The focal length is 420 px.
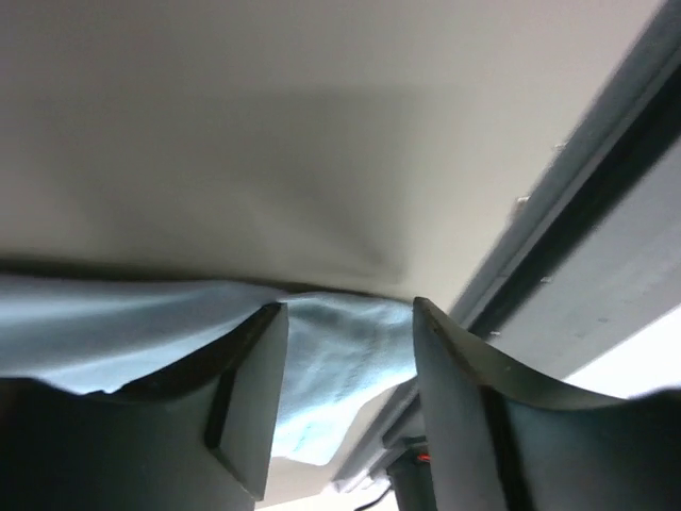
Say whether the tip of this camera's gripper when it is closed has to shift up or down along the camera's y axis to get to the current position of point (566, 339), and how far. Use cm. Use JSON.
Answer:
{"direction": "down", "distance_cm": 3.0}

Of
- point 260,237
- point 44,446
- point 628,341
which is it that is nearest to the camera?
point 44,446

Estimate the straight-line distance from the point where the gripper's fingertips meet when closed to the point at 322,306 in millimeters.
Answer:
9

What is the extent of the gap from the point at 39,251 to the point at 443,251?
119 millimetres

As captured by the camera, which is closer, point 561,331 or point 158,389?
point 158,389

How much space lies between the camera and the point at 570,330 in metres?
0.236

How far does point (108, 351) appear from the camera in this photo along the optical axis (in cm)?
12.3

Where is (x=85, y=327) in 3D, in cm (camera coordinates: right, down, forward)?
(-7.4, 2.0, 11.7)

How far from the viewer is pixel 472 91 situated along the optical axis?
94mm

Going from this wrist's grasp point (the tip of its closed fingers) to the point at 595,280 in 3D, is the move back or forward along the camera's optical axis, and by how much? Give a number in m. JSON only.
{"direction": "forward", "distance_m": 0.040}

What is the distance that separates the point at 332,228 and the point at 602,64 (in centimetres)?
7.8

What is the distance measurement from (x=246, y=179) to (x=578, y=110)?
0.086 m

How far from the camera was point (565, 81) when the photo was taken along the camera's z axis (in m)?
0.098

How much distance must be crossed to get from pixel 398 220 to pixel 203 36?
0.242 ft

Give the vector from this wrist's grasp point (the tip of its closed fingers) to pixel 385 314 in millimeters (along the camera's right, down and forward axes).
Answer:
(15, 4, 16)

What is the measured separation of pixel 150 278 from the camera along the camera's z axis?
0.399 ft

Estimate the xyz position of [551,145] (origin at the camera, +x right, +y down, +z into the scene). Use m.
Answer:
(0.057, -0.031, 0.115)

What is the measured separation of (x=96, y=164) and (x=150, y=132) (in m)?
0.014

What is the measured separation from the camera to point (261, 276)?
0.439ft

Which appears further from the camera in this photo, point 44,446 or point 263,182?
point 263,182

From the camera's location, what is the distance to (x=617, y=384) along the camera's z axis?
0.405 m

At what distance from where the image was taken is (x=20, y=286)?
4.08 inches

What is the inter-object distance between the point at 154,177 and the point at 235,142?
20 mm

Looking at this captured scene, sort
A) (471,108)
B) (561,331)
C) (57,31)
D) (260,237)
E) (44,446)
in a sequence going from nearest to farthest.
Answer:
(44,446), (57,31), (471,108), (260,237), (561,331)

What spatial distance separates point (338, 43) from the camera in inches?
3.07

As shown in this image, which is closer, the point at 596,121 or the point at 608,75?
the point at 608,75

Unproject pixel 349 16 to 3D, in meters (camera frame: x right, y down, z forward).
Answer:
(0.001, -0.043, 0.074)
